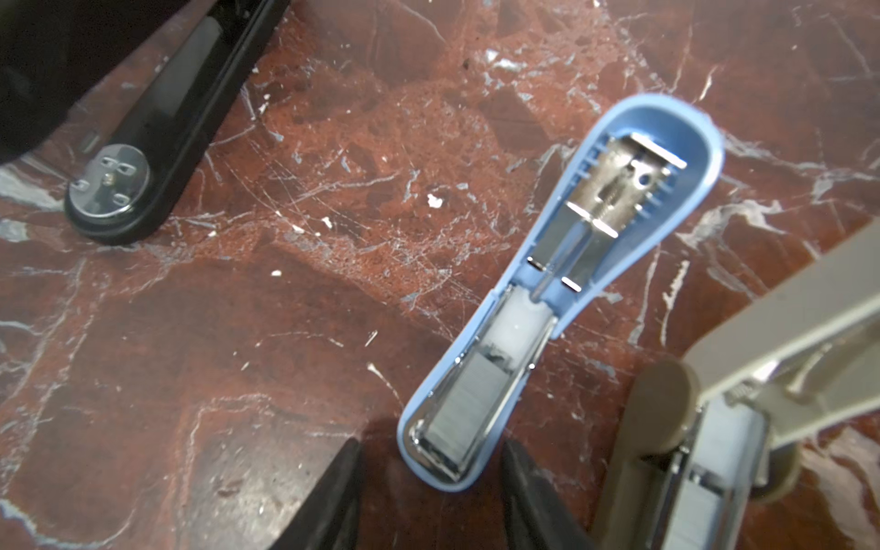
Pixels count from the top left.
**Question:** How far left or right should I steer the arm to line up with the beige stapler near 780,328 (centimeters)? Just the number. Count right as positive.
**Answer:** 7.8

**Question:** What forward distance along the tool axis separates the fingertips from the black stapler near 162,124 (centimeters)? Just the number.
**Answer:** 7.5

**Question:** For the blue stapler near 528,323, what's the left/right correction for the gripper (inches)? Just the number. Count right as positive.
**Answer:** 1.2

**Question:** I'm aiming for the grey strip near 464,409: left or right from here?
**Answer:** right

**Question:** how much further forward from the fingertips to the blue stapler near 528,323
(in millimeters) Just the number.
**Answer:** 16

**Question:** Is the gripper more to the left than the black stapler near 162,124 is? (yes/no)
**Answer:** no

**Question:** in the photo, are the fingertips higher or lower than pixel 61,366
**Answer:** lower

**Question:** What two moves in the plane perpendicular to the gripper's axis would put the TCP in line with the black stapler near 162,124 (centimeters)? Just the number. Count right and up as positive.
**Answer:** (-10.4, 8.3)

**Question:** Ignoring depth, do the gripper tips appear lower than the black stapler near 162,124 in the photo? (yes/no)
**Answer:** yes

